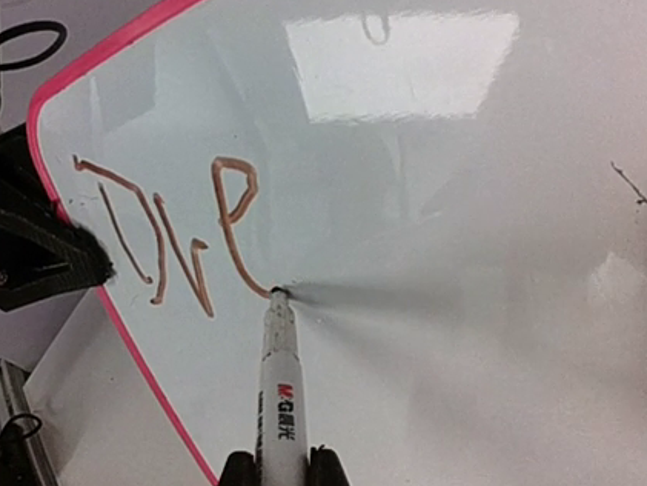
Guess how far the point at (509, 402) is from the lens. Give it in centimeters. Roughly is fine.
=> 13 cm.
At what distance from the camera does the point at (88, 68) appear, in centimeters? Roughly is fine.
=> 14 cm.
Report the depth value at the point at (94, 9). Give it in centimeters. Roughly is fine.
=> 53 cm.
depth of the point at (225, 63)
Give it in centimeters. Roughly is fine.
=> 12 cm.
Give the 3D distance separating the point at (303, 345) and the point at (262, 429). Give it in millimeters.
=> 54 mm.
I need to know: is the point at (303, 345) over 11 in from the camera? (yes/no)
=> No.
